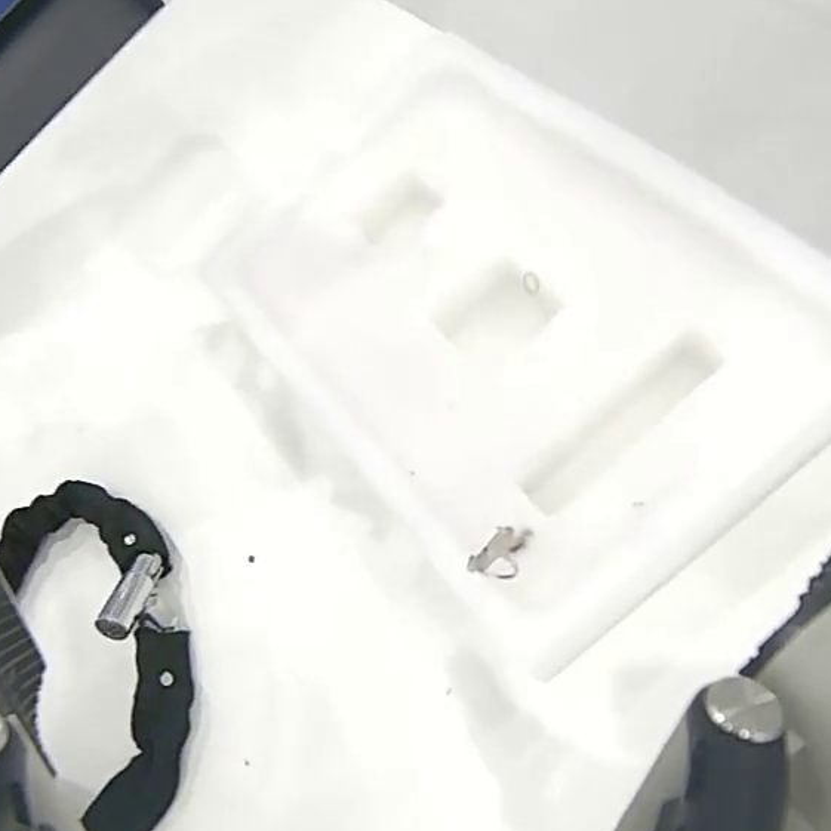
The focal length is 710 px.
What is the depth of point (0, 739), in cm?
8.4
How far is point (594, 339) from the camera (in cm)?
31.8
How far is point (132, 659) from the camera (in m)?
0.402
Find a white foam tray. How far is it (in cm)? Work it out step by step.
Location: (536, 328)
Edge pixels: (362, 472), (703, 180)
Size in the image = sqrt((703 - 362)^2 + (472 - 180)^2) = 449 px
Real size: about 20.5 cm
Depth = focal length * real size / size in the image = 710 * 20.5 / 449 = 32.4 cm
